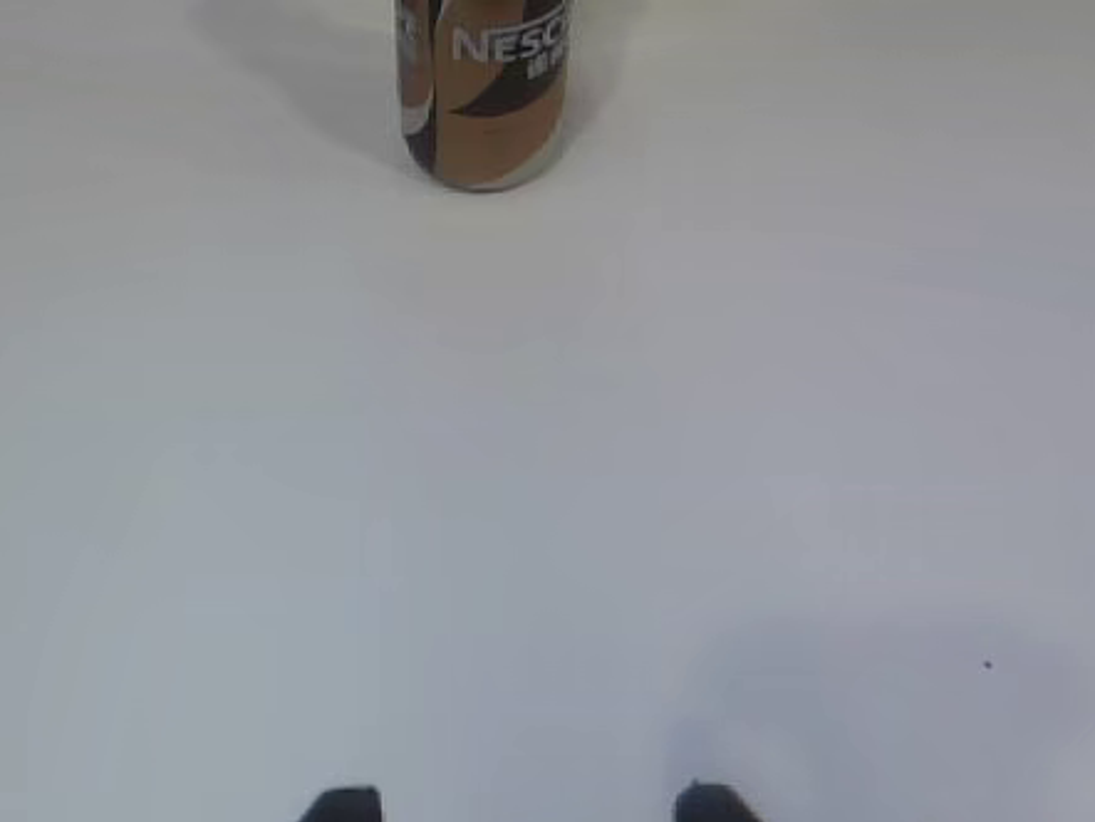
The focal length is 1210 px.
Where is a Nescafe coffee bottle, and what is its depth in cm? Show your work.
Pixel: (479, 60)
Opposite edges: (402, 95), (563, 95)
Apparent size = 563 - 402 = 161 px
Real size ≈ 5.7 cm
Distance from the camera = focal length · real size / apparent size = 1210 · 5.7 / 161 = 42.8 cm
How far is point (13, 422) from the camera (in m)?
0.391
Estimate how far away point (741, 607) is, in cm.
37.4
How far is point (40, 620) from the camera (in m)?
0.359
